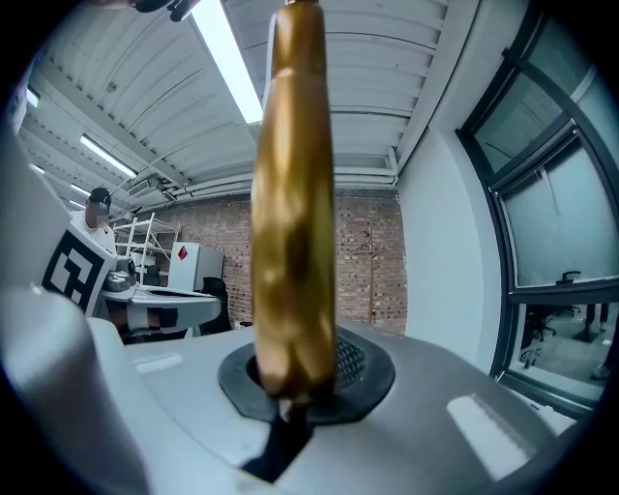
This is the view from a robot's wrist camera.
The camera is separated from the point at (218, 286) by 1.37 m.
The image puts the point at (376, 141) at a depth of 1.43 m.
Measured from the camera, the closer of the point at (225, 143) and the point at (221, 182) is the point at (225, 143).
Relative to the camera, the point at (246, 303) sits at a depth of 1.84 m.
Of the point at (421, 282) and the point at (386, 197), the more remote from the camera is the point at (386, 197).
Measured in 3D, the distance from the point at (221, 182) to the point at (421, 282) is 2.83 m.
